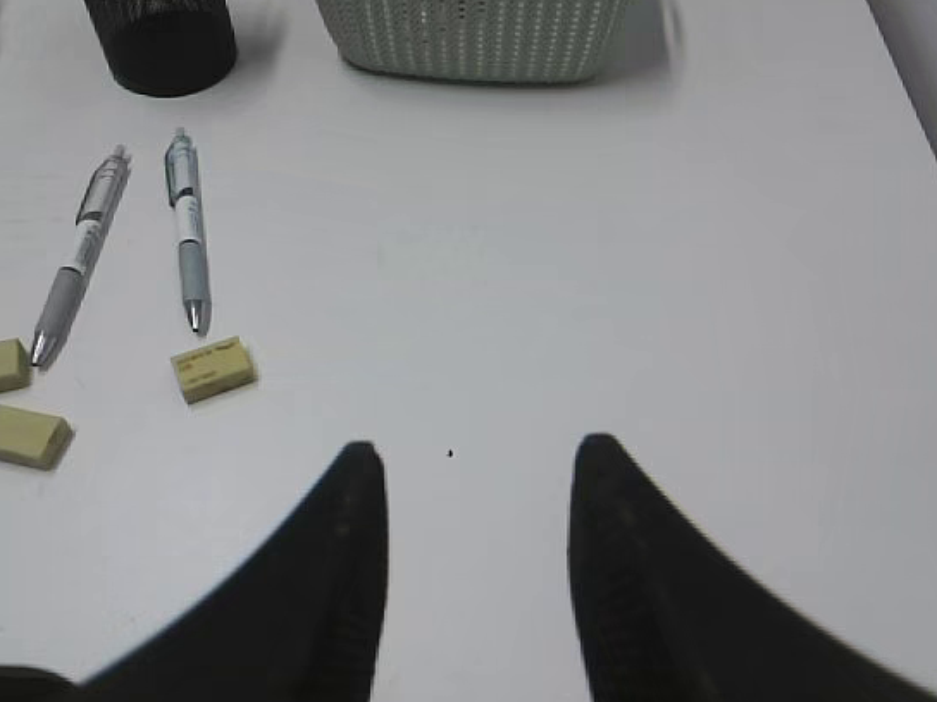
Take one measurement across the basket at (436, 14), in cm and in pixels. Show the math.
Physical size ≈ 17.1 cm
Edges: (322, 16), (622, 16)
Size in the image = 622 - 322 = 300 px
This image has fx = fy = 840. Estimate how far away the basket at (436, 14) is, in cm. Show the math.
Depth = focal length · physical size / size in the image = 840 · 17.1 / 300 = 47.9 cm
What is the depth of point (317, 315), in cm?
40.9
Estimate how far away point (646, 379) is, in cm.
39.7
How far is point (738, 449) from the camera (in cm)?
37.7
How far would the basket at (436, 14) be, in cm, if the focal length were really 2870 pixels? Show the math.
Depth = focal length · physical size / size in the image = 2870 · 17.1 / 300 = 163.6 cm
